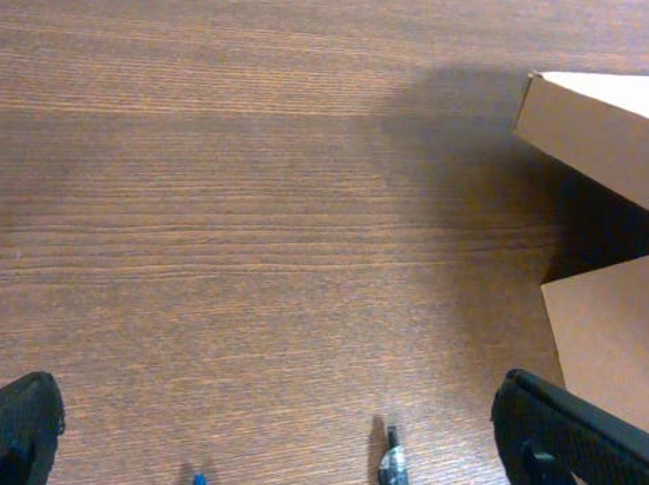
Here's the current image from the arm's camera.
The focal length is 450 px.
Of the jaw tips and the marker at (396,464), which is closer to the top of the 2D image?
The jaw tips are nearer the top of the 2D image than the marker at (396,464).

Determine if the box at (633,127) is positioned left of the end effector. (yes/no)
no

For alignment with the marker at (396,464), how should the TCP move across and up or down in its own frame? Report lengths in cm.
Move 5.8 centimeters to the right and 13.4 centimeters down.

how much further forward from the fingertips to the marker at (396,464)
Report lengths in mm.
About 84 millimeters along the axis.

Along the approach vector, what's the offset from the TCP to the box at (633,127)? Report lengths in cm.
Still 14.8 centimeters.

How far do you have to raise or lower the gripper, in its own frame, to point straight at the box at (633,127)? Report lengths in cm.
For the arm to point straight at the box at (633,127), its up/down shift in the gripper frame is 2.5 centimeters up.

